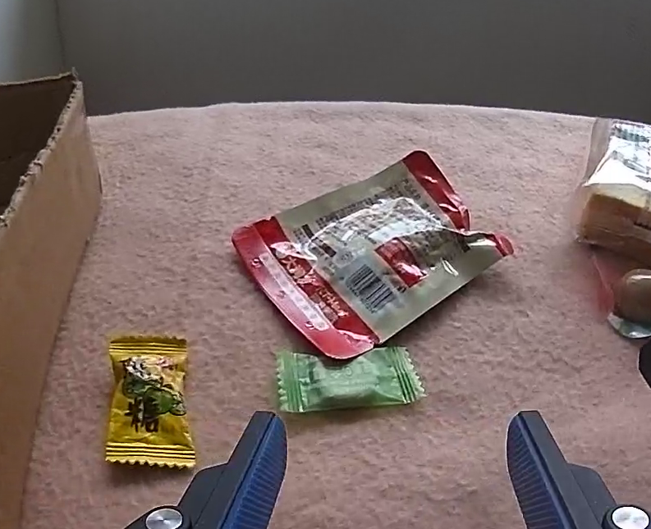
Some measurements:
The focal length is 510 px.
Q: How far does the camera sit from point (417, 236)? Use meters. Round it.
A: 0.20 m.
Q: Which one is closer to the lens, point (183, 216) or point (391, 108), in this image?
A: Point (183, 216).
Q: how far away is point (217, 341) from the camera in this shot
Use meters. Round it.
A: 0.18 m.
